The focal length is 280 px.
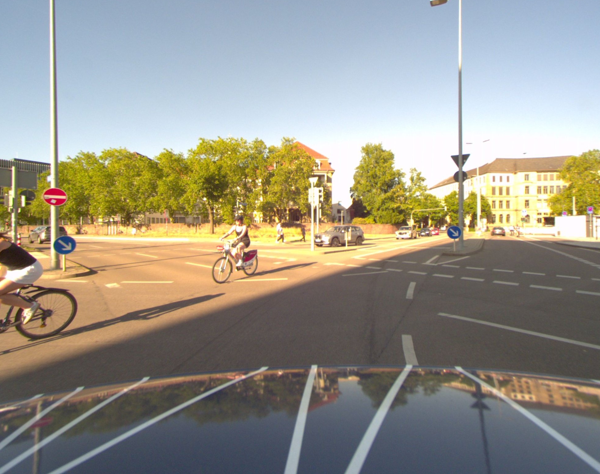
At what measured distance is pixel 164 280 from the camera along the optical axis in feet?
28.0

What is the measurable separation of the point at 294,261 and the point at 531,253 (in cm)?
1261

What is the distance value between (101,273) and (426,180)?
217 feet

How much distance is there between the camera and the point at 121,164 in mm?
58911

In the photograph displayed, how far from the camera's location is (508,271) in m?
8.66

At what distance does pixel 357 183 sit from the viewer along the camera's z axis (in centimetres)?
7320

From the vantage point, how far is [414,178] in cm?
6414

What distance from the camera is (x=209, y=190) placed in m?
40.5

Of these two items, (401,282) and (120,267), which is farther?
(120,267)

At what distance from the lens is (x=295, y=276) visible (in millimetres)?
8515

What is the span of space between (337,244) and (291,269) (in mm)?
10732

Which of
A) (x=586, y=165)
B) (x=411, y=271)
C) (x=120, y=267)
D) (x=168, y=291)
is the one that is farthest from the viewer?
(x=586, y=165)

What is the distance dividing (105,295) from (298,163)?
46.1 meters

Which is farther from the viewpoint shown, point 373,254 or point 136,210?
point 136,210

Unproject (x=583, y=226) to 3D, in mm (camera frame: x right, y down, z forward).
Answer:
(35857, -1335, 33409)

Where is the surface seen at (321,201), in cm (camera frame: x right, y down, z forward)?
(119, -190, 1459)

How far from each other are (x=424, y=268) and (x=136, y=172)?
58472 mm

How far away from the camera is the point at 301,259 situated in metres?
12.2

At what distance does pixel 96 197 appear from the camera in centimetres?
5987

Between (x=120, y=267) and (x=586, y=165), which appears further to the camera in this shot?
(x=586, y=165)

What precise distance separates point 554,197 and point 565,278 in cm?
9034

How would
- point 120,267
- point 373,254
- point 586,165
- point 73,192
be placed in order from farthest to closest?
point 586,165 > point 73,192 > point 373,254 > point 120,267

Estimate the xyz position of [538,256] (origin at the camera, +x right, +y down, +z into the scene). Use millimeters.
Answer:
(11164, 934, 12498)
